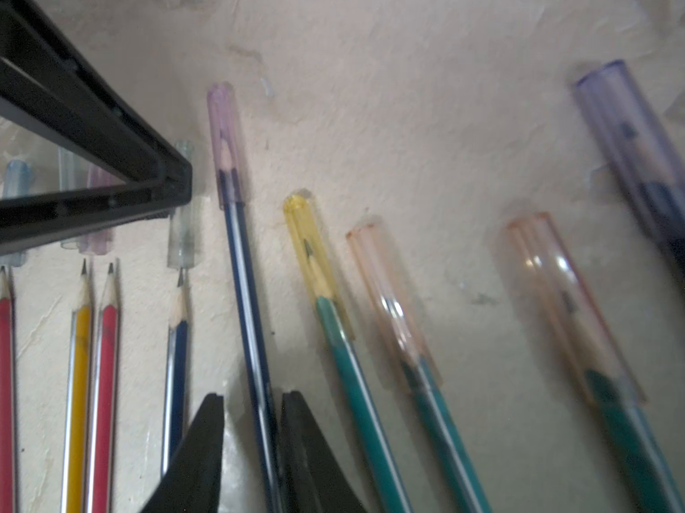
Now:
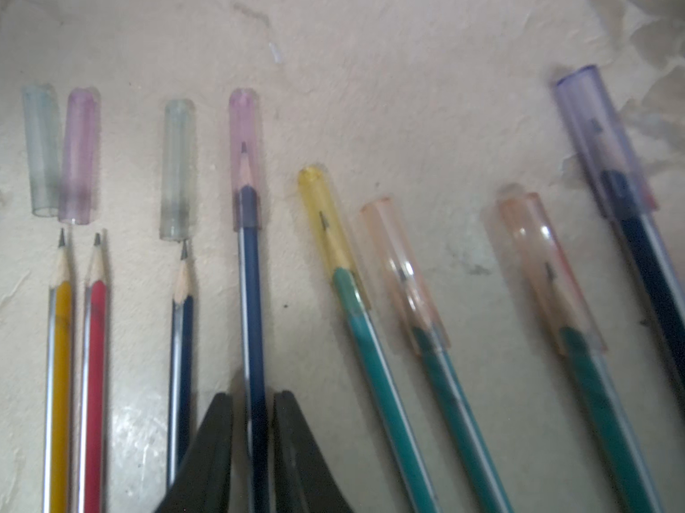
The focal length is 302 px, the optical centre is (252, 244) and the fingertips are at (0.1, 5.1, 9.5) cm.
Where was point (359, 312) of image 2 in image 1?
[341, 343]
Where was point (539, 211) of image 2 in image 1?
[552, 233]
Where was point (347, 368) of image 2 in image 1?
[334, 400]
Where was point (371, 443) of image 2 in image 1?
[360, 482]
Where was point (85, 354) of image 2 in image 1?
[97, 370]
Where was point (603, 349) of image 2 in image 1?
[641, 400]
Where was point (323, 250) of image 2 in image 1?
[307, 278]
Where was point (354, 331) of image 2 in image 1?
[336, 363]
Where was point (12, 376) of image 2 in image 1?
[46, 386]
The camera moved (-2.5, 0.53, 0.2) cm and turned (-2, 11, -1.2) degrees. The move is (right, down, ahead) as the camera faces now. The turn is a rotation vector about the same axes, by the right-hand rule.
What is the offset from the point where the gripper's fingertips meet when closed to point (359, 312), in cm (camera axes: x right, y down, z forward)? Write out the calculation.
Same point in image 1: (341, 343)
Lens distortion: small
With the camera's turn undone = (341, 343) rotated by (2, -11, 1.2) degrees = (278, 329)
Disparity in x = 278 − 359 = -81 px
Pixels from centre = 278 − 252 = 26 px
Depth = (focal length × move right − pixels from centre × move ahead) / disparity = (302 × (-2.5) − 26 × 0.2) / (-81) = (-755 − 5.2) / (-81) = -760.2 / (-81) = 9.4 cm
Right of the camera = (x − centre x) × depth / focal length = (359 − 252) × 9.4 / 302 = 3.3 cm
Down from the camera = (y − centre y) × depth / focal length = (312 − 244) × 9.4 / 302 = 2.1 cm
From the fingertips = (right, down, depth) − fingertips = (3.3, 2.1, 9.4) − (0.1, 5.1, 9.5) = (3.2, -3.0, -0.1) cm
Would closing now pinch that exact spot? no
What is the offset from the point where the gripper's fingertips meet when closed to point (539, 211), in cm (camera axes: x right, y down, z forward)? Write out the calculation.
Same point in image 1: (552, 233)
Lens distortion: small
With the camera's turn undone = (552, 233) rotated by (2, -11, 1.2) degrees = (455, 230)
Disparity in x = 455 − 539 = -84 px
Pixels from centre = 455 − 252 = 203 px
Depth = (focal length × move right − pixels from centre × move ahead) / disparity = (302 × (-2.5) − 203 × 0.2) / (-84) = (-755 − 40.6) / (-84) = -795.6 / (-84) = 9.5 cm
Right of the camera = (x − centre x) × depth / focal length = (539 − 252) × 9.5 / 302 = 9.0 cm
Down from the camera = (y − centre y) × depth / focal length = (211 − 244) × 9.5 / 302 = -1.0 cm
From the fingertips = (right, down, depth) − fingertips = (9.0, -1.0, 9.5) − (0.1, 5.1, 9.5) = (8.9, -6.1, 0.0) cm
Would closing now pinch that exact spot? no
